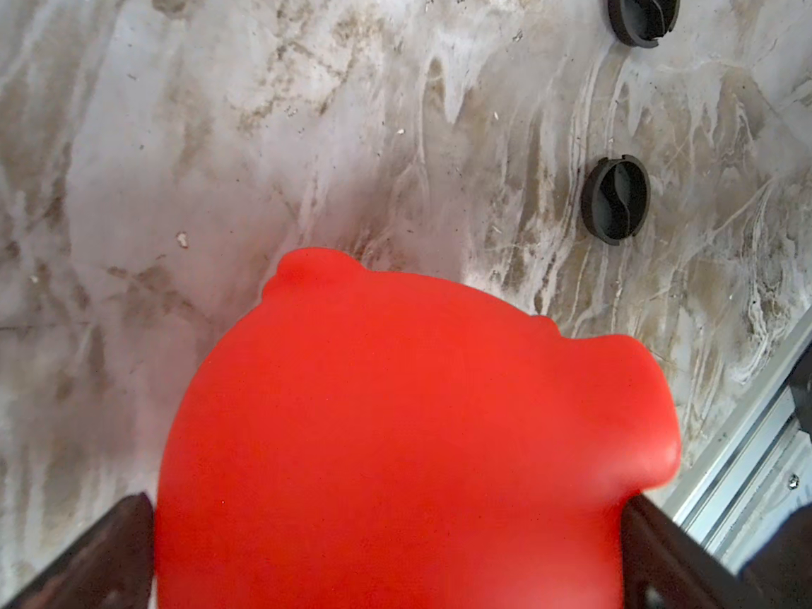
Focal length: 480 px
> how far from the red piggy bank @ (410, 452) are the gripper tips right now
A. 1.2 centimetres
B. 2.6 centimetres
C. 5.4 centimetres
B
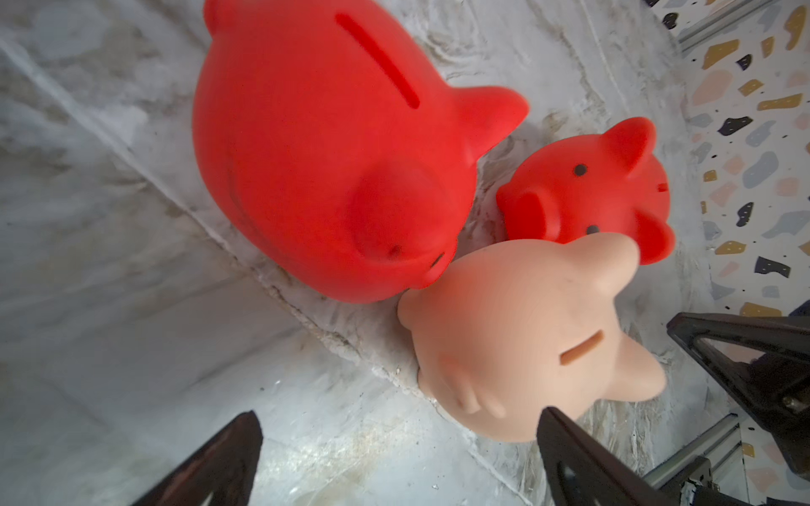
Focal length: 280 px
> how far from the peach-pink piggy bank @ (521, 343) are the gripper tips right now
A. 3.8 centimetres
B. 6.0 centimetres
B
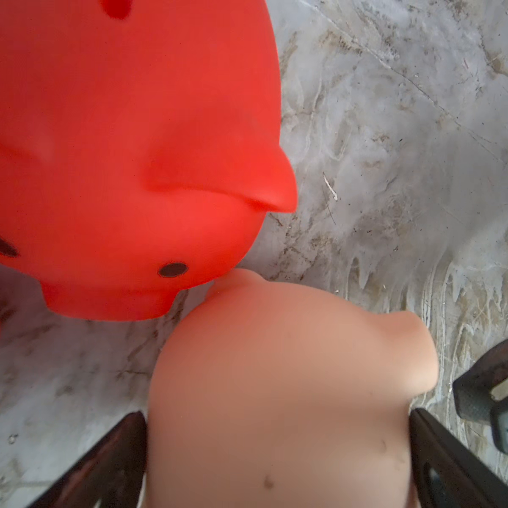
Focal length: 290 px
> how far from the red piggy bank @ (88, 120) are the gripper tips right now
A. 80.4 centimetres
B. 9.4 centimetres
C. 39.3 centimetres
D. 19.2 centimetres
B
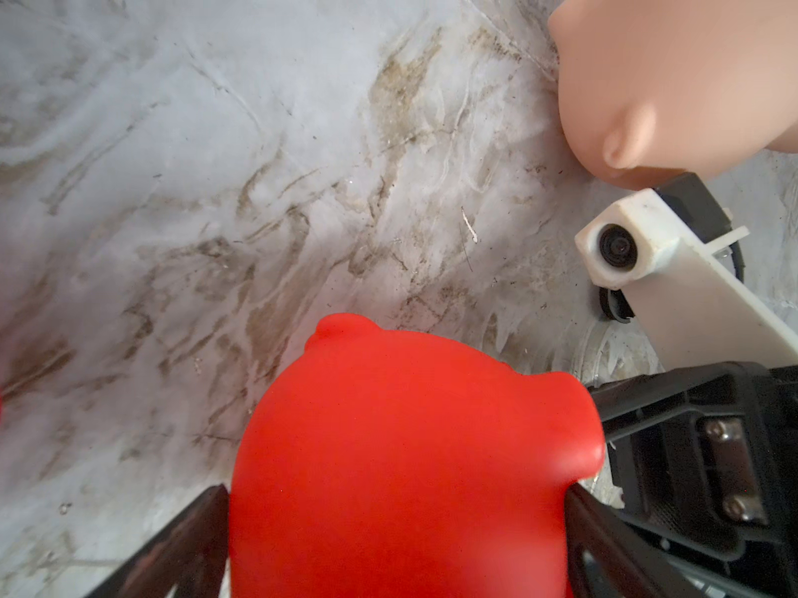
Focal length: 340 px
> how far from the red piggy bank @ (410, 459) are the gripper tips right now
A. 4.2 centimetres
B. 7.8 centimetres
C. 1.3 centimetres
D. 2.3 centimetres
D
